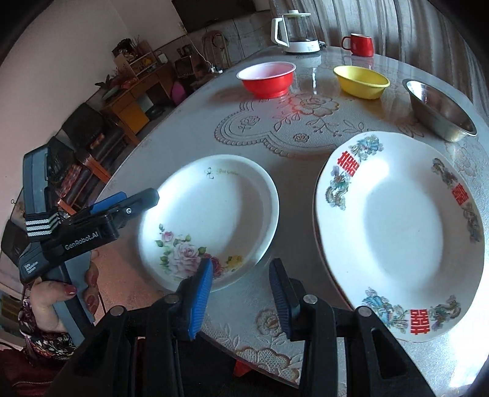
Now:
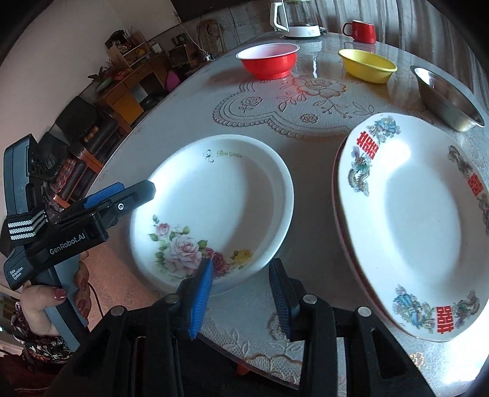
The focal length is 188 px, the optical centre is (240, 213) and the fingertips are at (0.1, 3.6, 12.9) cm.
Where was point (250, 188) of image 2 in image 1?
[244, 202]
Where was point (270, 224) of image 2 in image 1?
[259, 234]
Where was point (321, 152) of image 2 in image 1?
[310, 170]
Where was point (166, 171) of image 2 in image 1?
[171, 185]
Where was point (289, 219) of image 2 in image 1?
[274, 231]
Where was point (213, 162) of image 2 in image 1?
[213, 179]
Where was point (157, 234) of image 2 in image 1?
[162, 241]
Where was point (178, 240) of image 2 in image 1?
[180, 246]
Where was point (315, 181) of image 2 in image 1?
[301, 197]
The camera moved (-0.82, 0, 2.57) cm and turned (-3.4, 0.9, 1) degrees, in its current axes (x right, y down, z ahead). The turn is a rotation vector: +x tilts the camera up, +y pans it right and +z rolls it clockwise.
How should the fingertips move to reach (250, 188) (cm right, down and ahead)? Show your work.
In image 1: (244, 202)
Lens distortion: small
With the camera's turn undone = (244, 202) rotated by (3.4, -0.9, -1) degrees = (241, 191)
Disparity in x = 241 − 250 = -9 px, too small to triangulate
Estimated depth ≈ 16.6 cm
Right of the camera = (x − centre x) × depth ÷ focal length = (250 − 240) × 16.6 ÷ 188 = 0.9 cm
Down from the camera = (y − centre y) × depth ÷ focal length = (188 − 213) × 16.6 ÷ 188 = -2.2 cm
From the fingertips = (right, down, depth) − fingertips = (0.9, -2.2, 16.6) − (0.1, 3.6, 12.9) = (0.8, -5.8, 3.7) cm
Would the fingertips close on that exact spot? no
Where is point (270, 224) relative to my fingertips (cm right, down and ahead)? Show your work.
In image 1: (259, 234)
Lens distortion: small
With the camera's turn undone = (259, 234) rotated by (3.4, -0.9, -1) degrees = (256, 222)
Disparity in x = 256 − 270 = -14 px
Pixels from centre = 256 − 240 = 16 px
Depth = (focal length × move right − pixels from centre × move ahead) ÷ disparity = (188 × (-0.82) − 16 × 2.57) ÷ (-14) = (-154.16 − 41.12) ÷ (-14) = -195.28 ÷ (-14) = 13.9 cm
Right of the camera = (x − centre x) × depth ÷ focal length = (270 − 240) × 13.9 ÷ 188 = 2.2 cm
Down from the camera = (y − centre y) × depth ÷ focal length = (224 − 213) × 13.9 ÷ 188 = 0.8 cm
From the fingertips = (right, down, depth) − fingertips = (2.2, 0.8, 13.9) − (0.1, 3.6, 12.9) = (2.1, -2.8, 1.0) cm
Would the fingertips close on that exact spot? no
